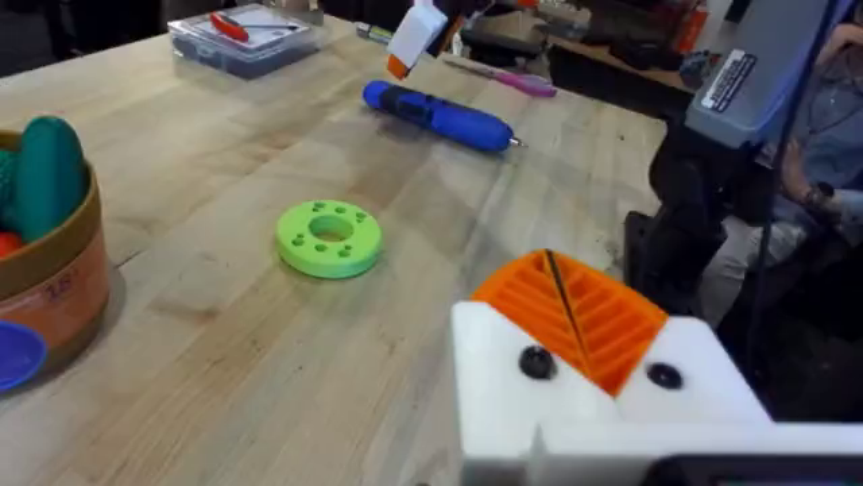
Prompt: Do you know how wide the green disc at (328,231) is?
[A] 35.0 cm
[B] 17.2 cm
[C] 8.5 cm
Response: [C] 8.5 cm

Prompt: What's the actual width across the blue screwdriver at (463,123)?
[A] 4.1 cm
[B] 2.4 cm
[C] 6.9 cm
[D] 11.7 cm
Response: [A] 4.1 cm

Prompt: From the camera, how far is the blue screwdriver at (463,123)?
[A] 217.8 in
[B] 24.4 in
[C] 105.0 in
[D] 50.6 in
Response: [B] 24.4 in

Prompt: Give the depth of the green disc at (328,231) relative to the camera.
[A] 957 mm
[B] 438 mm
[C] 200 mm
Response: [B] 438 mm

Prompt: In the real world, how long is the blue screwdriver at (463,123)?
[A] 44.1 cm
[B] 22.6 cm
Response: [B] 22.6 cm

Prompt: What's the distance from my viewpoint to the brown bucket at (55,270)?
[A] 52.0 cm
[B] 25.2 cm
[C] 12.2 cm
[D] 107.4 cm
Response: [B] 25.2 cm

